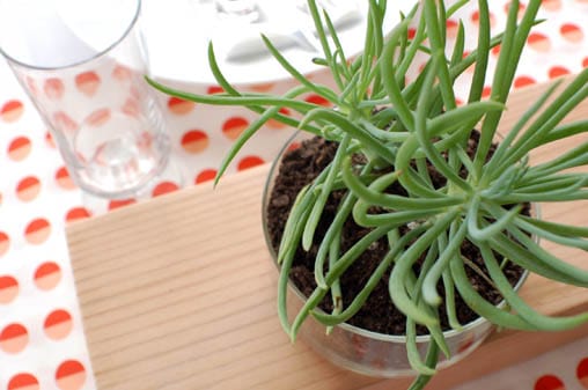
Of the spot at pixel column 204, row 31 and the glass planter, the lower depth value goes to the glass planter.
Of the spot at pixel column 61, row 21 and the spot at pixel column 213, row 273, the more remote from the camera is the spot at pixel column 61, row 21.
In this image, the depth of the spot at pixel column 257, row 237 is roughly 73.2 centimetres.
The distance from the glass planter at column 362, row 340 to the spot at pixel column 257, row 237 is 13.7 centimetres.
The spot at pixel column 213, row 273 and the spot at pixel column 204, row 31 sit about 20.4 centimetres from each other.
